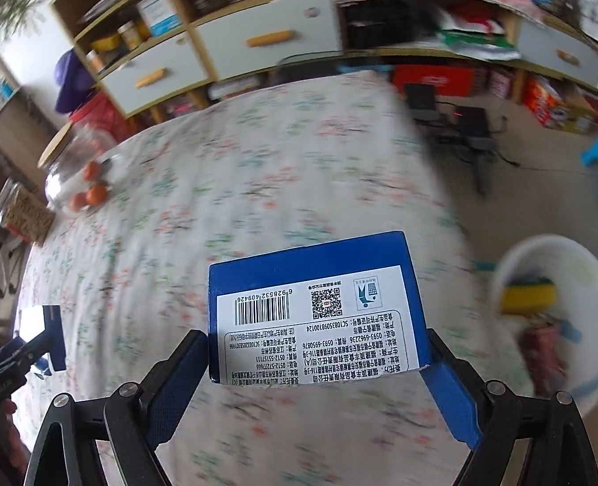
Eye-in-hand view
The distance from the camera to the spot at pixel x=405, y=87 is 59.7 cm.
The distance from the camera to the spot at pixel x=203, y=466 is 15.7 cm.
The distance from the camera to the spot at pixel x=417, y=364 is 8.1 cm.
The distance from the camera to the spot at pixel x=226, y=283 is 11.3 cm.
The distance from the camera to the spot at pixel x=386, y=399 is 15.9 cm.
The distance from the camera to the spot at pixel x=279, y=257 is 11.0 cm.
